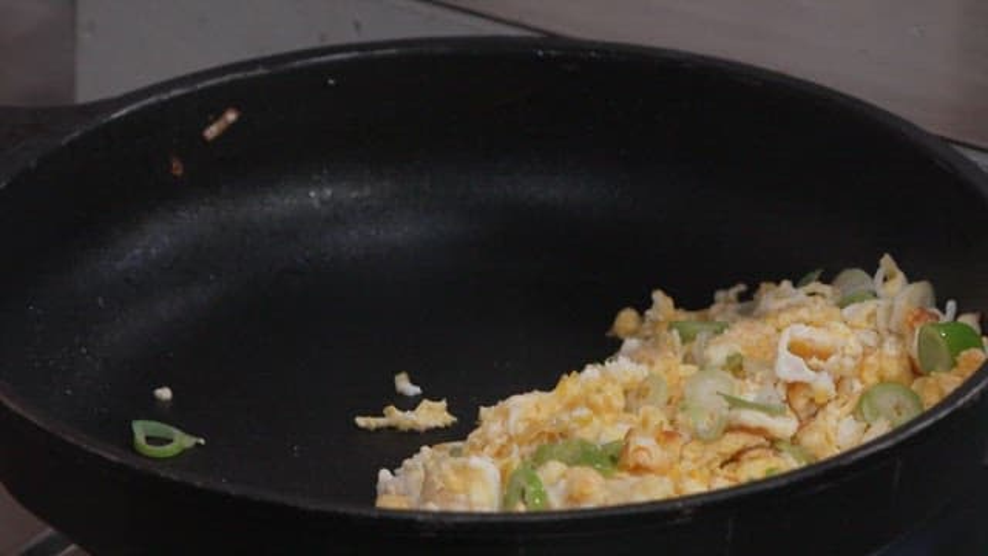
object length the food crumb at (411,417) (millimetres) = 26
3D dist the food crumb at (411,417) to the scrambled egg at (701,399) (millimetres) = 83
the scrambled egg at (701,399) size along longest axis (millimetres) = 164
